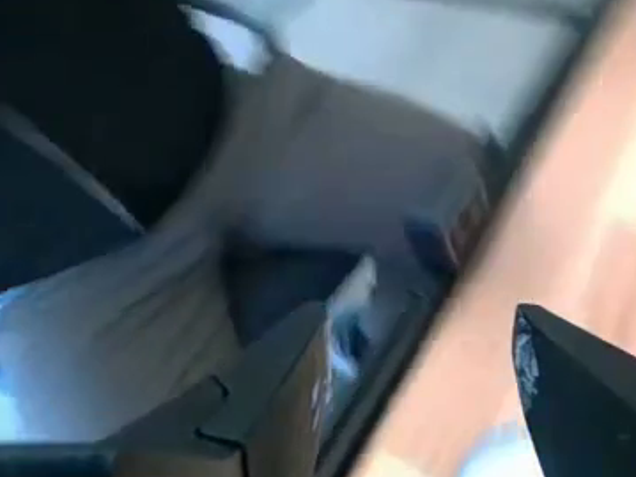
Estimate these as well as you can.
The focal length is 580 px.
**Question:** From the camera, how far is the spot at (426, 199)?
**Answer:** 30.6 cm.

**Question:** Estimate the distance from the camera to the spot at (542, 94).
**Answer:** 39.7 cm.

**Question:** Is the spot at (629, 469) at a shallower depth than the spot at (344, 16)?
**Answer:** Yes.

**Question:** Between the spot at (496, 171) and the spot at (450, 41), which is at greater depth?
**Answer:** The spot at (450, 41).

**Question:** How far is the spot at (399, 458) from me, looking through this camera?
**Answer:** 28.9 cm.

**Question:** Please estimate how far the spot at (496, 171) lies from the spot at (344, 16).
**Answer:** 170.1 cm.

